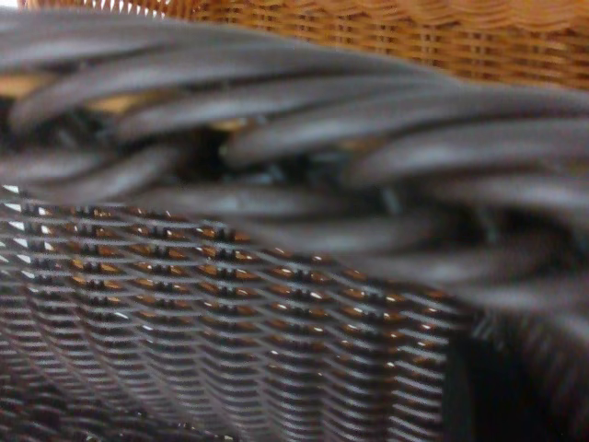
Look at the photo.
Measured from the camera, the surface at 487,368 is 4.2 in away.
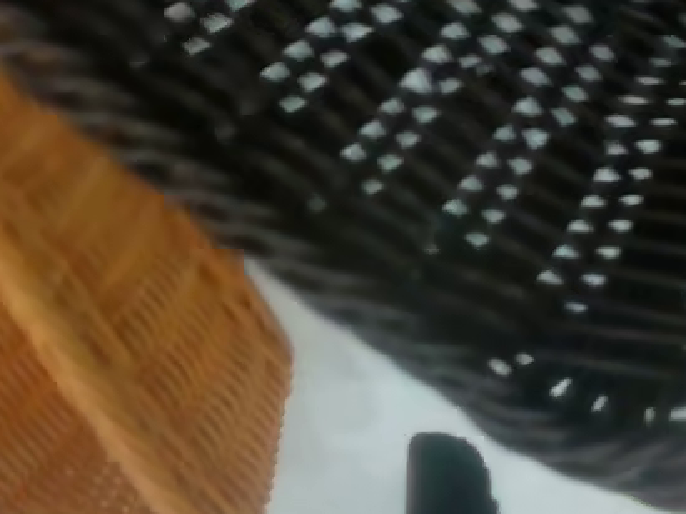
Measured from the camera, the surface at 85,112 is 5.5 in away.
